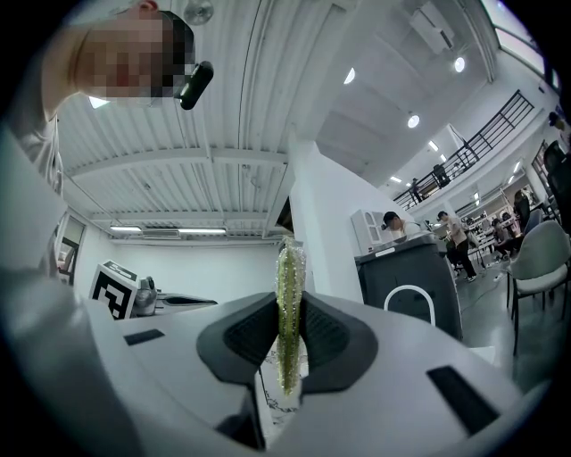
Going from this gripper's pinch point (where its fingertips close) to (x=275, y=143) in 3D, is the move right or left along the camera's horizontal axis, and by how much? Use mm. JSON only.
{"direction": "left", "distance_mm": 170}

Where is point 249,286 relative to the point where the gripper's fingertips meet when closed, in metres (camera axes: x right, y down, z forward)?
(-1.172, 1.756, 3.692)

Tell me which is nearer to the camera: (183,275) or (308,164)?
(308,164)

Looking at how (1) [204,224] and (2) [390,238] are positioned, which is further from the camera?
(1) [204,224]

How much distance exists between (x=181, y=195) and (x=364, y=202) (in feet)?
12.559

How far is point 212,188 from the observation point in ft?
7.520

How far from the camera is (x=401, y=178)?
14.702ft

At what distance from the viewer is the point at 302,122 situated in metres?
1.221

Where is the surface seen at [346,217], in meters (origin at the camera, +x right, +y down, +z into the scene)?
(1.060, -0.161, 2.350)

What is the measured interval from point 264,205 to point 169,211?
233.3 centimetres

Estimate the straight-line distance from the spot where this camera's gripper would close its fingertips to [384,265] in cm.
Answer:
89.4

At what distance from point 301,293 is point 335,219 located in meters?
0.961

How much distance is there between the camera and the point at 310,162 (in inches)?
46.87

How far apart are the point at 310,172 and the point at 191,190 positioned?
2.303 metres

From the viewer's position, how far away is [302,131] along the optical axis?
129.5cm

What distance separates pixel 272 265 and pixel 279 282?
435.5cm

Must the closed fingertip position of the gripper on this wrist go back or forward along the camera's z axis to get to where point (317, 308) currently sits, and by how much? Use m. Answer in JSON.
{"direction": "back", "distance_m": 0.030}

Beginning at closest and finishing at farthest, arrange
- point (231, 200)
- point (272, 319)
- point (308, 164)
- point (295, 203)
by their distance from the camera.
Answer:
point (272, 319)
point (308, 164)
point (295, 203)
point (231, 200)

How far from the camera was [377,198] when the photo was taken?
298.5cm

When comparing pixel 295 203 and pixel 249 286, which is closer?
pixel 295 203

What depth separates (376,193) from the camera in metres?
3.080

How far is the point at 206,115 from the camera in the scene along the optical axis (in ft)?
3.647

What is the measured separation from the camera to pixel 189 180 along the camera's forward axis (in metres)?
1.975

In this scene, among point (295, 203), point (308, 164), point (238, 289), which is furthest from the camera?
point (238, 289)

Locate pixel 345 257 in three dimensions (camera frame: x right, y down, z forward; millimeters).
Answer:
(390, 214, 869)

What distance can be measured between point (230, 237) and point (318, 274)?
378.2cm

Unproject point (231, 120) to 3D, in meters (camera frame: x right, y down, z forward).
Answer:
(-0.654, -1.210, 1.255)
